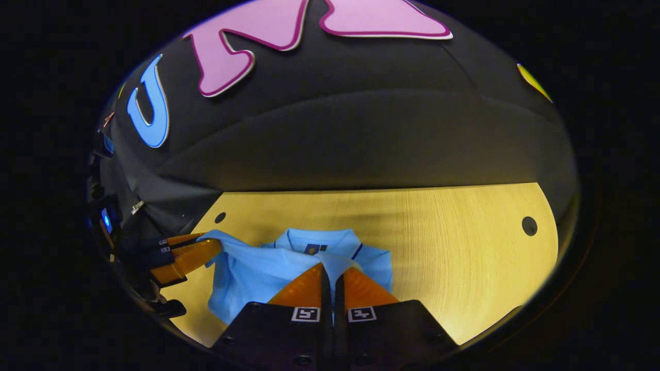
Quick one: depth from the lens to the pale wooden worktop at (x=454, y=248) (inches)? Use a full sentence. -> The pale wooden worktop at (x=454, y=248) appears at a camera distance of 8.1 in.
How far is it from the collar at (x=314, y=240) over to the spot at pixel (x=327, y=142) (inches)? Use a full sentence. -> distance from the collar at (x=314, y=240) to the spot at pixel (x=327, y=142) is roughly 8.1 in
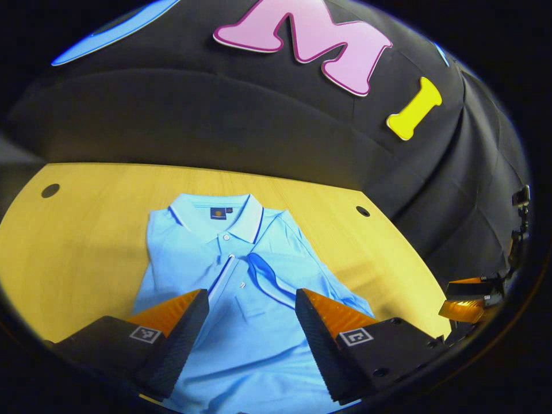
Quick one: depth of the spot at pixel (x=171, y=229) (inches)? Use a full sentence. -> The spot at pixel (x=171, y=229) appears at a camera distance of 9.7 in.
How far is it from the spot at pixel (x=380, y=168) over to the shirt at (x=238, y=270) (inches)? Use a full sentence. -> distance from the spot at pixel (x=380, y=168) to the shirt at (x=238, y=270) is roughly 22.1 in
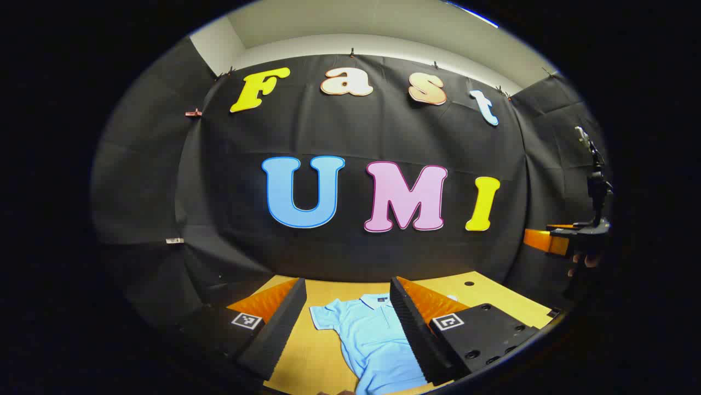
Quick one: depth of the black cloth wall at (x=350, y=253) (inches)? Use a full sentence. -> The black cloth wall at (x=350, y=253) appears at a camera distance of 27.7 in.
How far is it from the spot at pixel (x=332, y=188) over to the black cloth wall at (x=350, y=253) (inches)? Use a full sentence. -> distance from the spot at pixel (x=332, y=188) to the black cloth wall at (x=350, y=253) is roughly 12.2 in
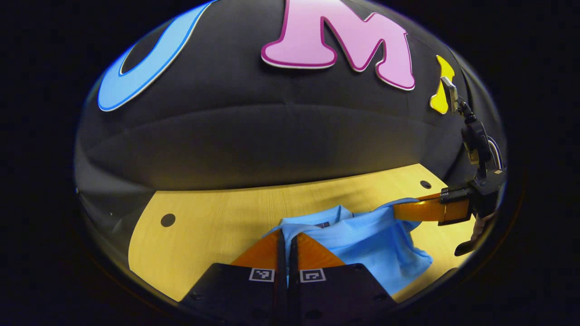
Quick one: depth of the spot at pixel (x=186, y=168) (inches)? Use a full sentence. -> The spot at pixel (x=186, y=168) appears at a camera distance of 10.4 in.
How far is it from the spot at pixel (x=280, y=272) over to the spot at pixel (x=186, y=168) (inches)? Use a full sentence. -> distance from the spot at pixel (x=280, y=272) to the spot at pixel (x=186, y=168) is roughly 12.1 in
